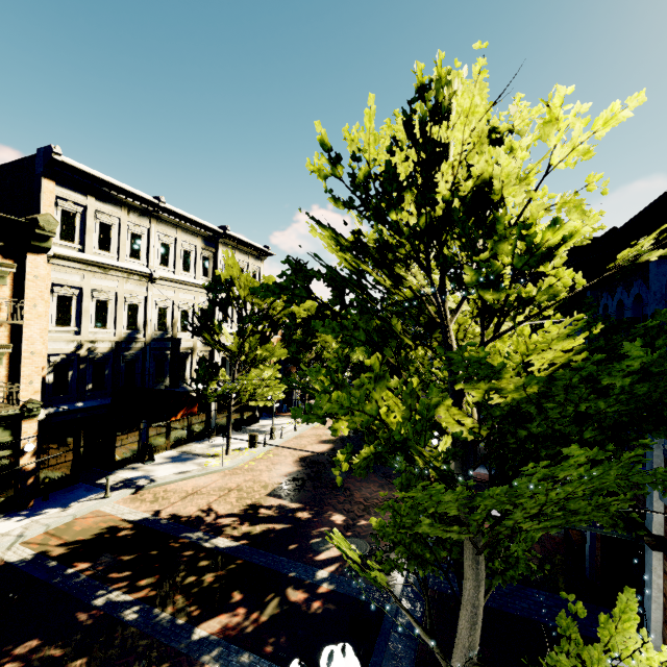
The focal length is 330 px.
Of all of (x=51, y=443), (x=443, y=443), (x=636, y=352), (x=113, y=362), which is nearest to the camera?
(x=636, y=352)

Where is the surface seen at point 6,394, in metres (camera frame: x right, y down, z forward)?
(-11.97, 2.23, 12.22)

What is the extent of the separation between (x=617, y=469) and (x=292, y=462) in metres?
17.8

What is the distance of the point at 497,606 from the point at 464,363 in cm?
937

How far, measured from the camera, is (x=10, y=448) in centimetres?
1265

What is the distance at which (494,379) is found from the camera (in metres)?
3.45

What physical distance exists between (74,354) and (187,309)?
6883 mm

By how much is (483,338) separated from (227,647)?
29.4 feet

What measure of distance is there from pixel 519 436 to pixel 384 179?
3.69 metres

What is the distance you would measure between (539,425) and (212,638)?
8.97m

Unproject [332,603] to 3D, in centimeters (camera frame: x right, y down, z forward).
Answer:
(-1, 725, 894)

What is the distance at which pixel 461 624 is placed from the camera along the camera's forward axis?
457 cm

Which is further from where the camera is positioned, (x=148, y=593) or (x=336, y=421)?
(x=148, y=593)

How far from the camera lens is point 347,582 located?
9766 mm

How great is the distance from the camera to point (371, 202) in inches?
191

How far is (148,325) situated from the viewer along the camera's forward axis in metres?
18.4

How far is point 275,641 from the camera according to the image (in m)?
7.78

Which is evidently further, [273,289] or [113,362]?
[113,362]

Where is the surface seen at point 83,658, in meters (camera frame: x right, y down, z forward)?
(-5.41, 7.04, 7.23)

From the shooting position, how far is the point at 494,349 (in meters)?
5.43

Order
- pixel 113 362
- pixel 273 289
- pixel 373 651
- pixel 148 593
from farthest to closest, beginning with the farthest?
pixel 113 362, pixel 148 593, pixel 373 651, pixel 273 289

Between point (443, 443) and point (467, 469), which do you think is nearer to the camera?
point (443, 443)

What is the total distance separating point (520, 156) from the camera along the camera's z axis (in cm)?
313
